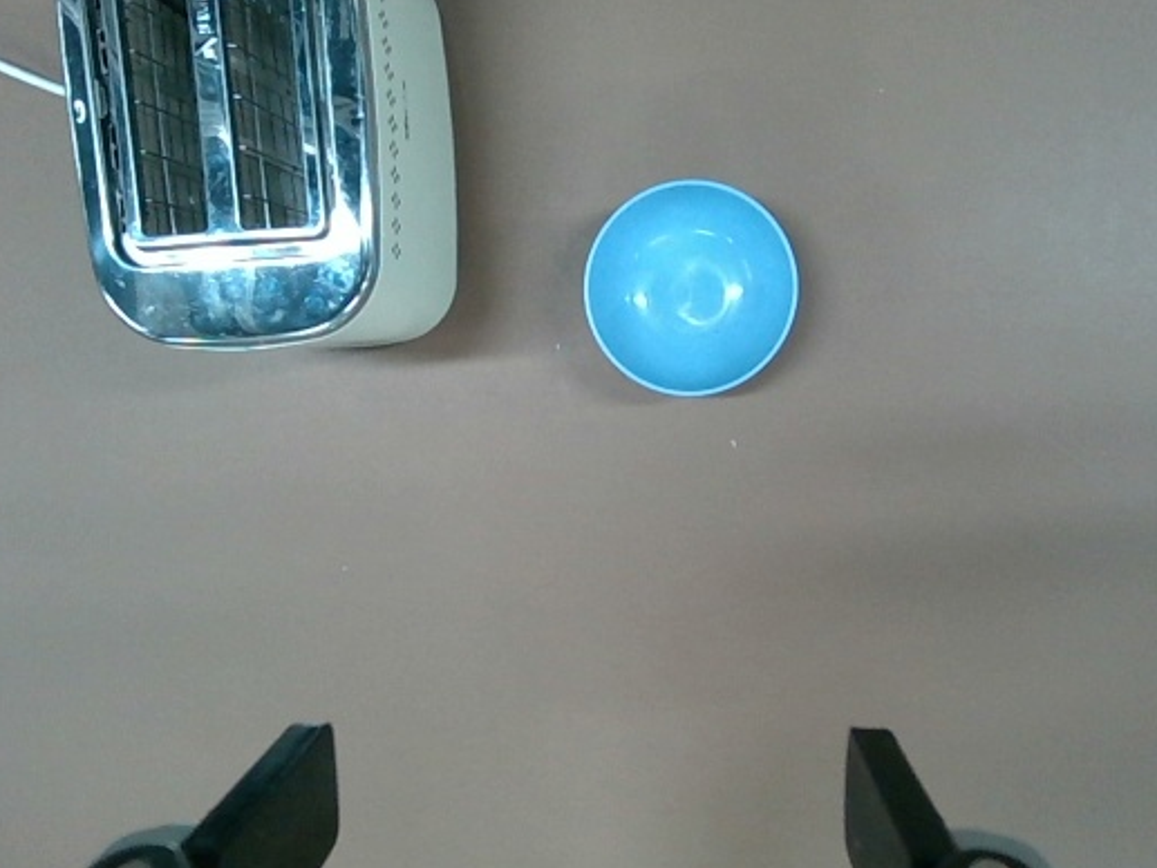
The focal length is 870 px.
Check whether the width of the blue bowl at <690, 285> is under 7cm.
Nope
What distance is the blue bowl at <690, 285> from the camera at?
0.575m
